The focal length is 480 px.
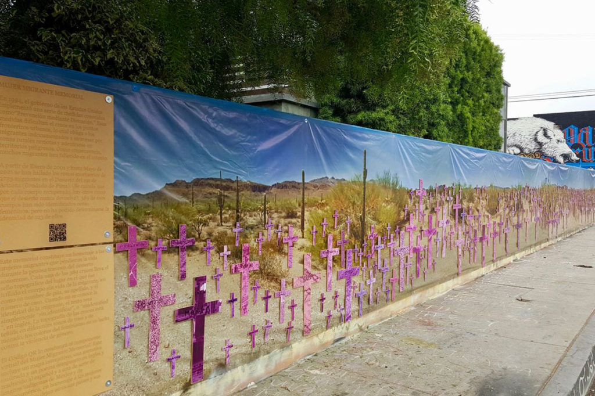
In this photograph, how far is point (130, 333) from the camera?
3.14m

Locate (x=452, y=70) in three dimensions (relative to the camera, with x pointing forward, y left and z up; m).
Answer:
(16.52, -5.38, 4.41)

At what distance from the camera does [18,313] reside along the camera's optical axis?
101 inches

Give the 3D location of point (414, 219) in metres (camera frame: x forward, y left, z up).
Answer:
(6.84, -1.68, -0.31)

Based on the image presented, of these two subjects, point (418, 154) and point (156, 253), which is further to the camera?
point (418, 154)

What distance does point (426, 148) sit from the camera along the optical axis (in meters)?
7.30

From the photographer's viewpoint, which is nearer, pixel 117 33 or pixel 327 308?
pixel 117 33

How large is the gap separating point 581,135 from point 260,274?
1743 inches

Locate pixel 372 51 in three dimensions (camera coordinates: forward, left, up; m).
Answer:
(4.73, -0.74, 1.45)

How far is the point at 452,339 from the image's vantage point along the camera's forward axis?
544cm

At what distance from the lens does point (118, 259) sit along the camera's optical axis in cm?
305

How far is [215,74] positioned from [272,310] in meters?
3.32

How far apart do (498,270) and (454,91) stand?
9108mm

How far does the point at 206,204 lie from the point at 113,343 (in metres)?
1.20

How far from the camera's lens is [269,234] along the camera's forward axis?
4332 millimetres

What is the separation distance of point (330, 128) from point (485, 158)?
5.83 meters

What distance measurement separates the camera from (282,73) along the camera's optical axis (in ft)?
18.4

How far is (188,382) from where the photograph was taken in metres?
3.54

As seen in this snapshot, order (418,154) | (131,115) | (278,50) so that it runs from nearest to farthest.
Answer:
(131,115)
(278,50)
(418,154)

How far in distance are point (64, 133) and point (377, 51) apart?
2.98 m

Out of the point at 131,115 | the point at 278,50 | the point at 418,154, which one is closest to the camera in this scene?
the point at 131,115

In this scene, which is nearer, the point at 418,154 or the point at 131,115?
the point at 131,115

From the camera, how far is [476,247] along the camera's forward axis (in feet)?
29.6
